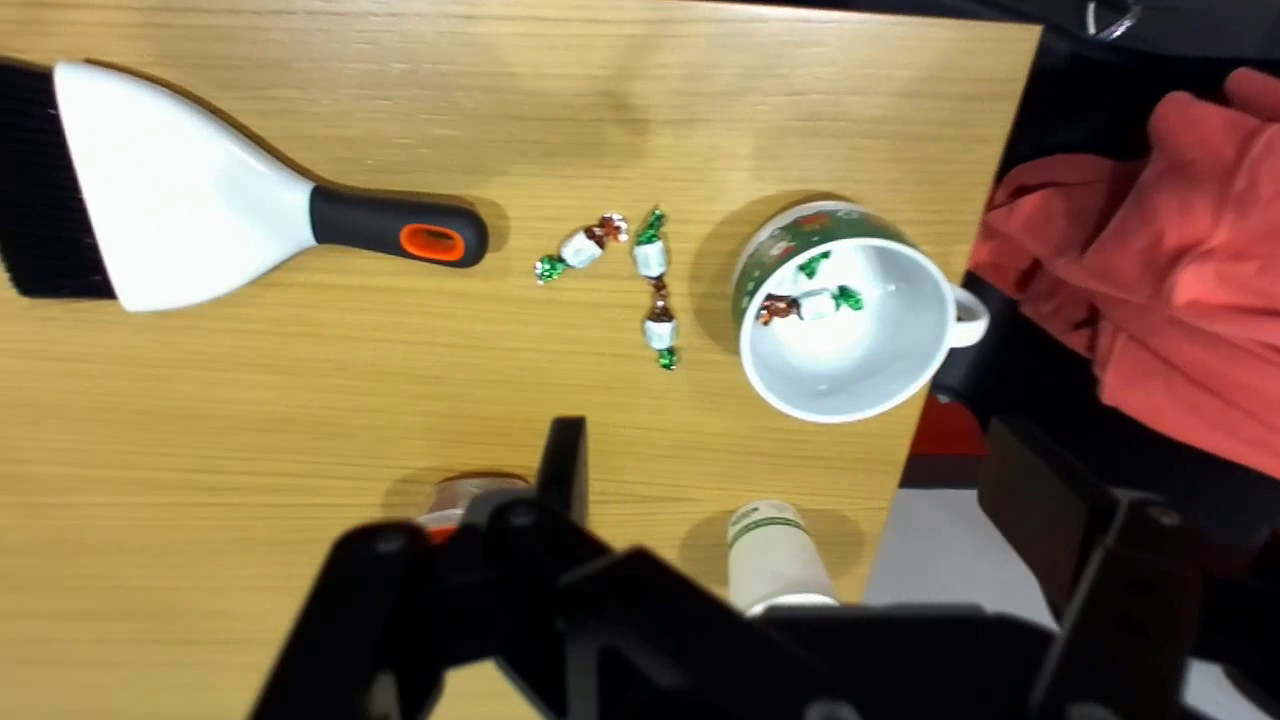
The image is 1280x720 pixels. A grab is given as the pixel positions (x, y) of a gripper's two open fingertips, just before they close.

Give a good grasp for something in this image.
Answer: [[551, 226], [588, 277]]

